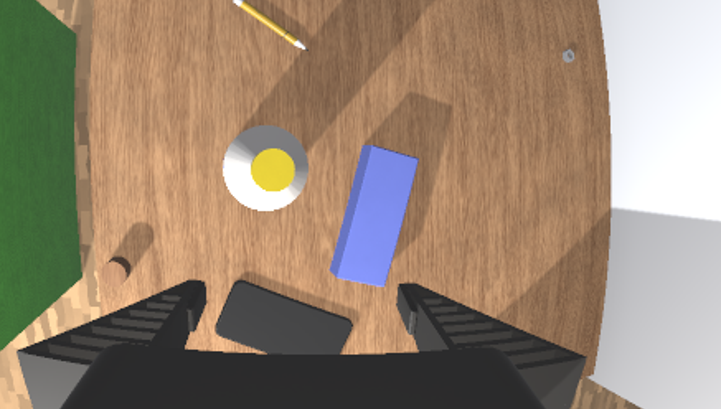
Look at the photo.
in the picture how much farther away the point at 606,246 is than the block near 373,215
~15.7cm
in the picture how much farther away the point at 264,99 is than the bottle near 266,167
~17.0cm
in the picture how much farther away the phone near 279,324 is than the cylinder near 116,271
~7.5cm
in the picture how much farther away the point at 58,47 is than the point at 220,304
~53.5cm
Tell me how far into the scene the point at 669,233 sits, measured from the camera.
~53.2cm
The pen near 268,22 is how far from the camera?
~46.1cm
